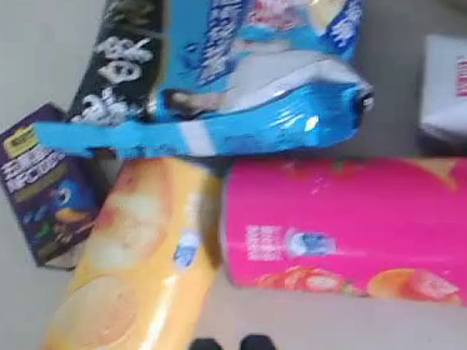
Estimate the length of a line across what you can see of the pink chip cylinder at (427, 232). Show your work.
Physical size ≈ 6.4 cm
Endpoints: (427, 301), (428, 159)
Apparent size = √((428 − 427)² + (301 − 159)²) = 142 px
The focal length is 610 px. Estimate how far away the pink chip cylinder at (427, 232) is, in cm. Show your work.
Distance from the camera = focal length × physical size / apparent size = 610 × 6.4 / 142 = 27.5 cm
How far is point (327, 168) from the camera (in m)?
0.290
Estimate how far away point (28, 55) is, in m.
0.422
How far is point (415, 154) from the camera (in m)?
0.330
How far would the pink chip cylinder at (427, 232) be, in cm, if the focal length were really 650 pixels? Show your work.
Distance from the camera = focal length × physical size / apparent size = 650 × 6.4 / 142 = 29.3 cm
